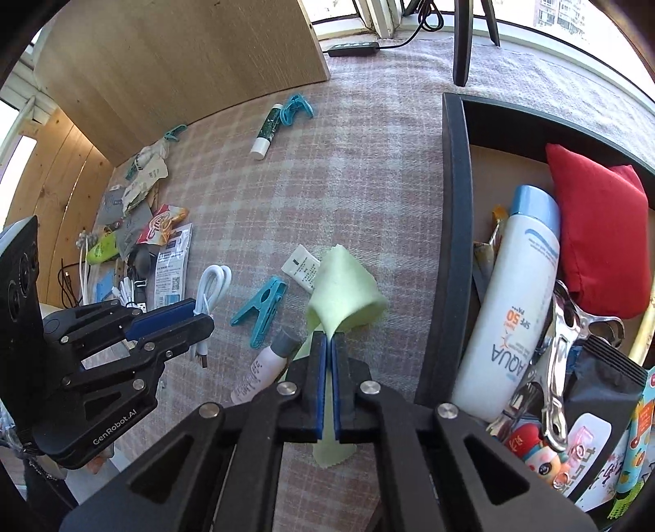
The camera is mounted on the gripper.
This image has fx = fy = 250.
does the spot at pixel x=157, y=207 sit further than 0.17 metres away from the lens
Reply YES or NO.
YES
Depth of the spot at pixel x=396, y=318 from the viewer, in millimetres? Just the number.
155
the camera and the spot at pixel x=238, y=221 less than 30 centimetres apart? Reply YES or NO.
YES
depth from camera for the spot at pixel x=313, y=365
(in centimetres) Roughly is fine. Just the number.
9
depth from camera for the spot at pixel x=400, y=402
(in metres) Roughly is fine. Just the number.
0.07
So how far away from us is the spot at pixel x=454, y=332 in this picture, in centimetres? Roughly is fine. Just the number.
10
